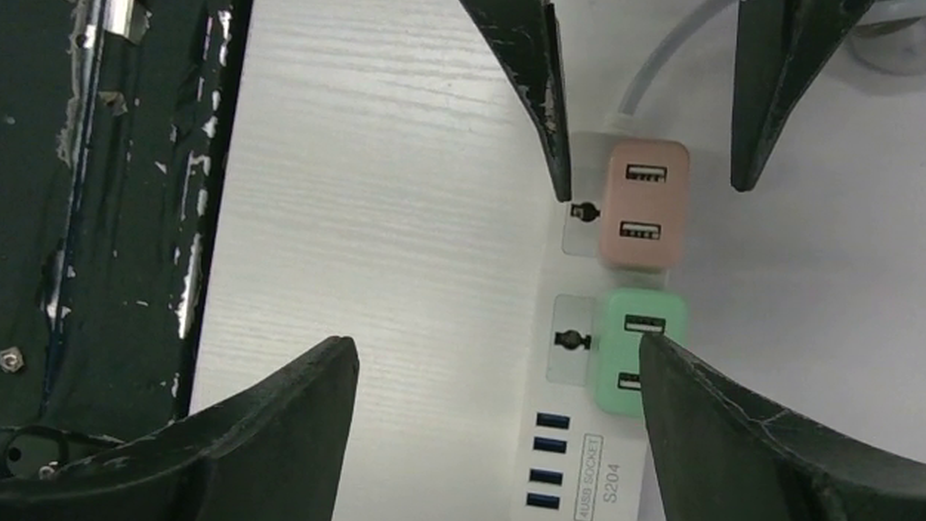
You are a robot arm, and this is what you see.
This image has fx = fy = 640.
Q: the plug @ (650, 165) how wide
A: The width across the plug @ (650, 165) works out to 25 millimetres.
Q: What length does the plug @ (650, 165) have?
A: The real-world length of the plug @ (650, 165) comes to approximately 39 millimetres.
